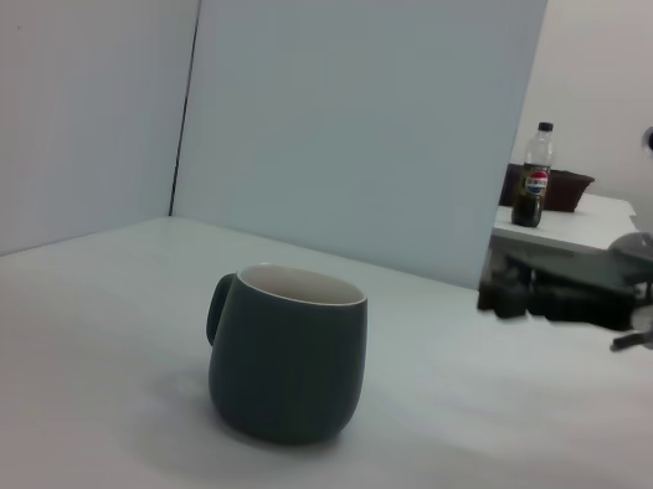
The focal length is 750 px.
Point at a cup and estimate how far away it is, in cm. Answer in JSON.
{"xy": [289, 353], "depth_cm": 42.6}
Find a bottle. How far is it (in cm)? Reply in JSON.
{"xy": [530, 191], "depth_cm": 167.8}
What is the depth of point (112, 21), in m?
0.78
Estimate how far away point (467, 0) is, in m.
0.82
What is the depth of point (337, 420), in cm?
44.2
